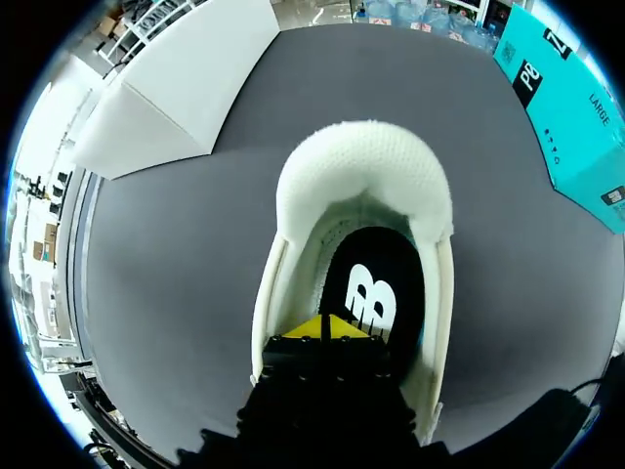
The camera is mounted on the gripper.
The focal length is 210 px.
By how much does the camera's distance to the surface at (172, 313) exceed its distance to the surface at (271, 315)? 0.090 m
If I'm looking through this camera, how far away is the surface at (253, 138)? 0.181 m
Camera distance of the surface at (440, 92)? 0.160 m
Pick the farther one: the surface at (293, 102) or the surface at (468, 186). the surface at (293, 102)
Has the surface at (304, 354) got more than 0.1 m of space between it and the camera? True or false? false
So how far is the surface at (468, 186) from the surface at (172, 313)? 0.323 m
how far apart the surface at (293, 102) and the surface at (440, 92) 0.167 m
